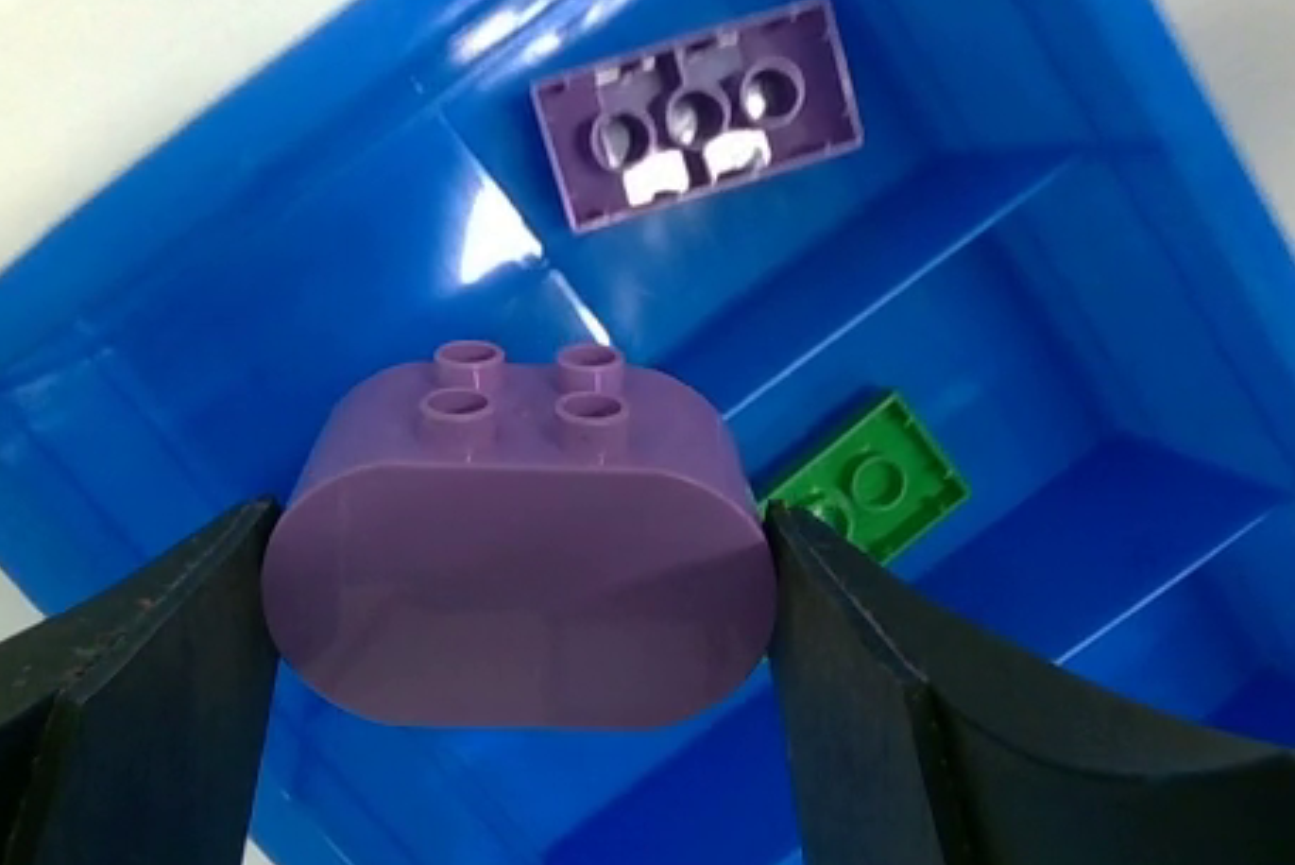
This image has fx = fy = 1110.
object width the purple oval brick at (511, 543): 57 mm
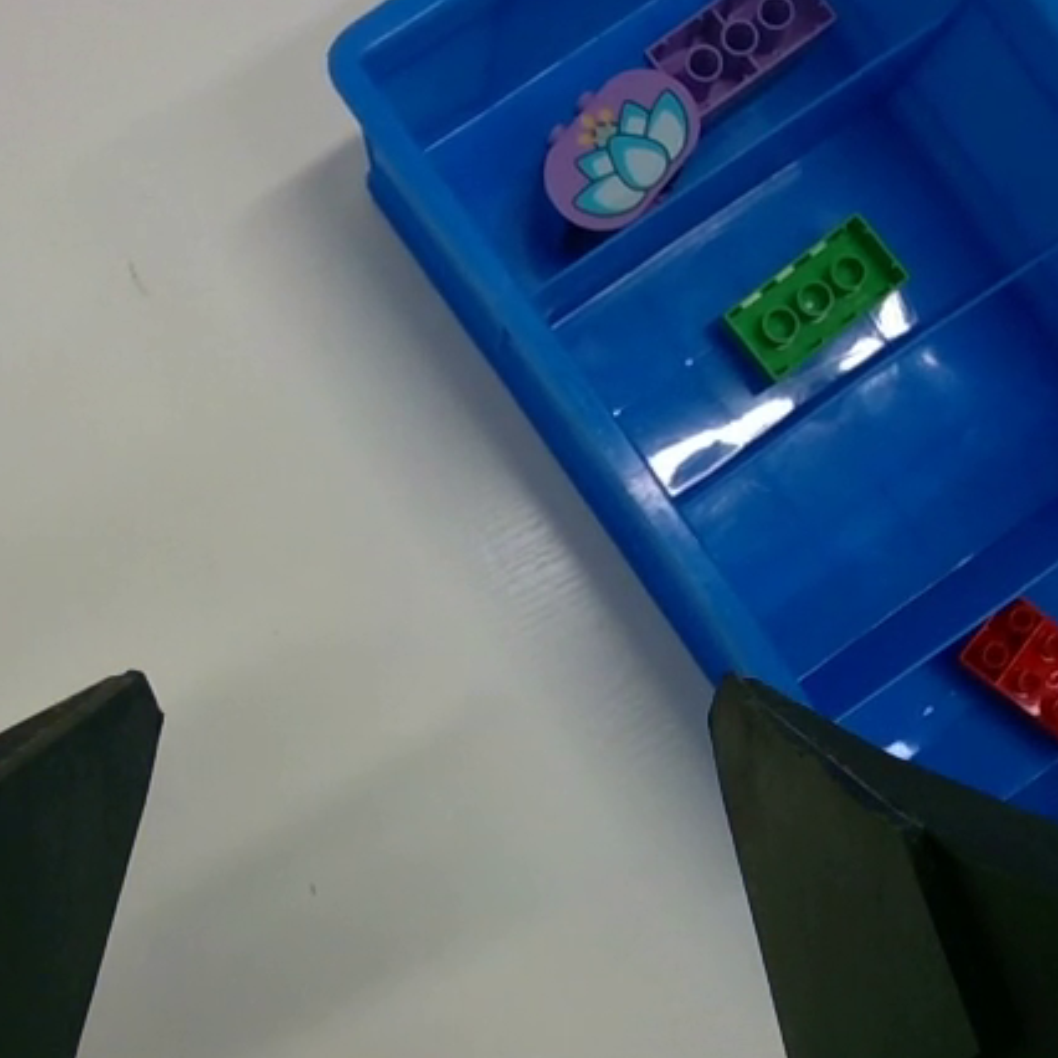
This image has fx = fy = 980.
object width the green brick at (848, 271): 31 mm
